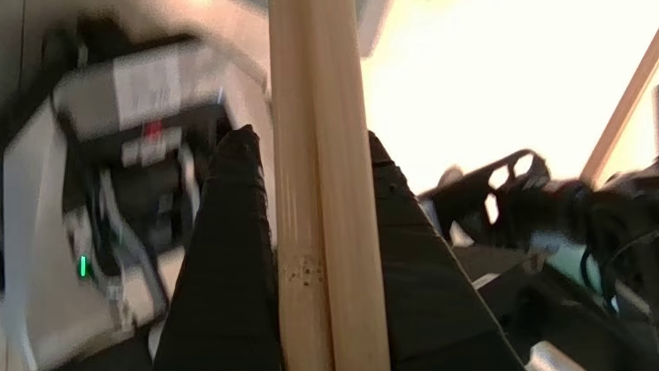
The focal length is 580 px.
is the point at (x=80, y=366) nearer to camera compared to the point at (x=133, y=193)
yes
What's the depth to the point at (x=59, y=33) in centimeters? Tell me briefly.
85.7 centimetres.
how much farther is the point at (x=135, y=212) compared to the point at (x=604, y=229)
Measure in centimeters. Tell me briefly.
About 29.6 centimetres further away.
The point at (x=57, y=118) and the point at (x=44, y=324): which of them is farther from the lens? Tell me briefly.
The point at (x=44, y=324).
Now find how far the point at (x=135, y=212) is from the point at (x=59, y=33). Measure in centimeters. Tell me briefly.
Roughly 31.7 centimetres in a straight line.
